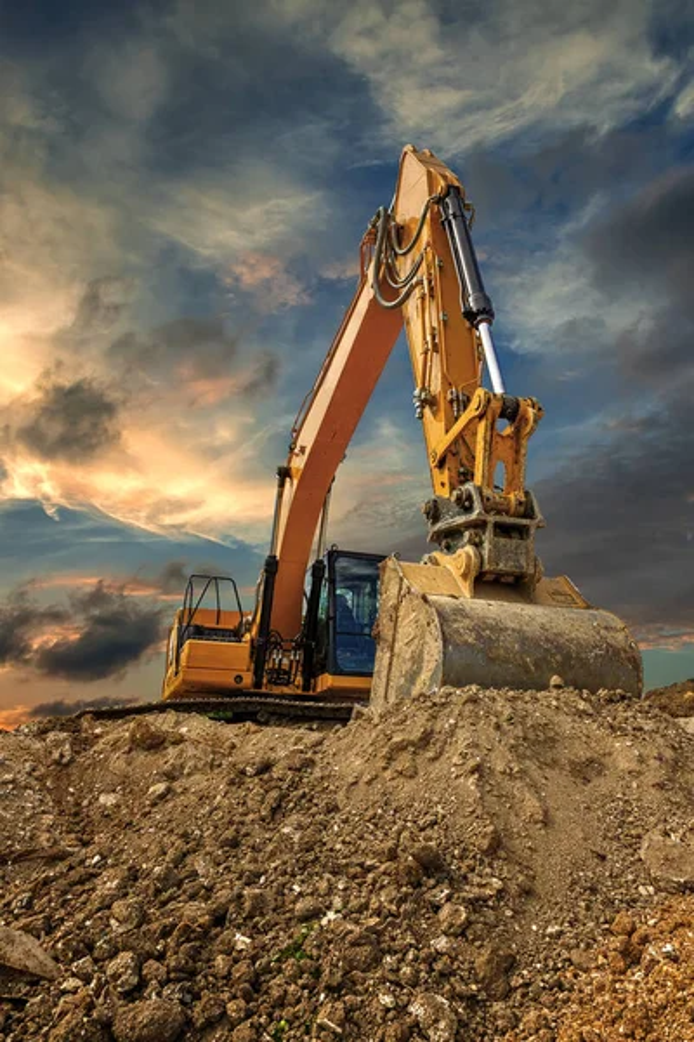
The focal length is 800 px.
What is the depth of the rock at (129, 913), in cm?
322.5
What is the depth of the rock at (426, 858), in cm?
325.6
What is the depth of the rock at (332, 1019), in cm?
261.1
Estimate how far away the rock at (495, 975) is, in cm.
284.2
